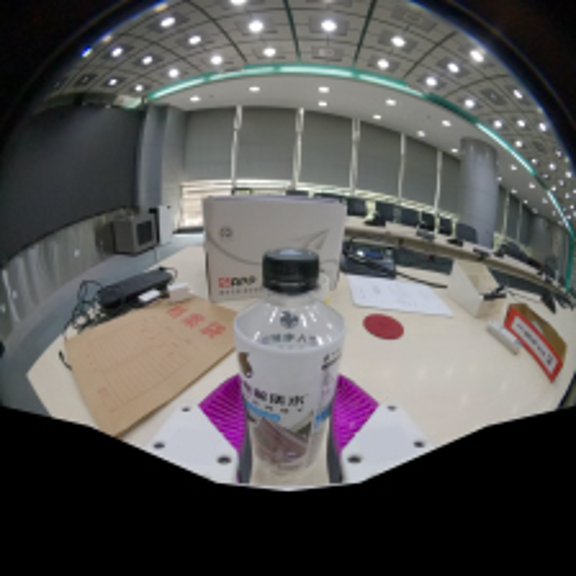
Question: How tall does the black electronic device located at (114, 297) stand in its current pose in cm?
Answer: Its top is 3.3 cm up.

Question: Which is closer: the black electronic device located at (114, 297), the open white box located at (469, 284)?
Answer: I'd say the black electronic device.

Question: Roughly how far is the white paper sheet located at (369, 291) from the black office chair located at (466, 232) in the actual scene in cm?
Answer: 359.2 cm

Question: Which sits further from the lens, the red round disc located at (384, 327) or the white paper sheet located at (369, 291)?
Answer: The white paper sheet is further away.

